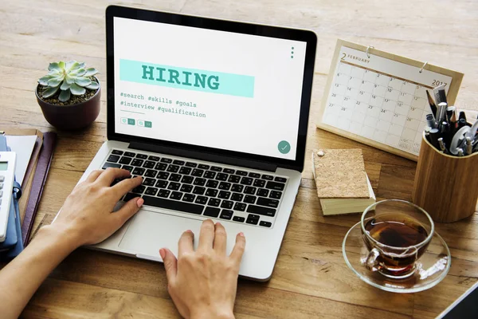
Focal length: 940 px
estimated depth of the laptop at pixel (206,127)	140 cm.
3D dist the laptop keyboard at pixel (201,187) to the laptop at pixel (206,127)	9 cm.
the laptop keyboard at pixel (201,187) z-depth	137 cm.
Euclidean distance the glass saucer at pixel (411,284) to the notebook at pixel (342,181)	19 cm.
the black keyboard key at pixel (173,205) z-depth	135 cm.
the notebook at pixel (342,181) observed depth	135 cm.
